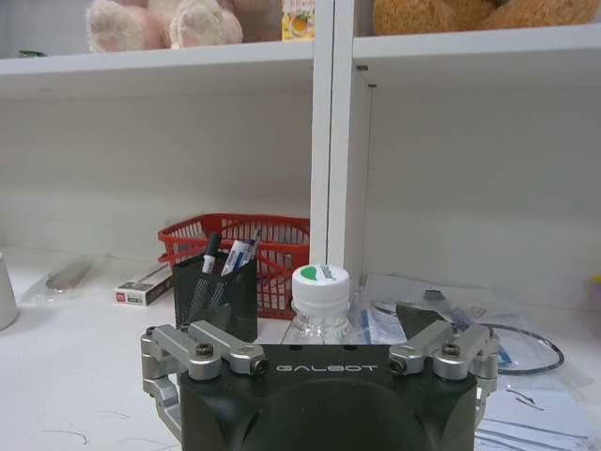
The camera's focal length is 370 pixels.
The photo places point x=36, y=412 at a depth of 34 centimetres.
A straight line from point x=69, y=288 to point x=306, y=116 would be 49 centimetres long.
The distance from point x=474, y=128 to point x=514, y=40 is 25 centimetres.
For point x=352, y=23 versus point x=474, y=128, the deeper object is point x=474, y=128.
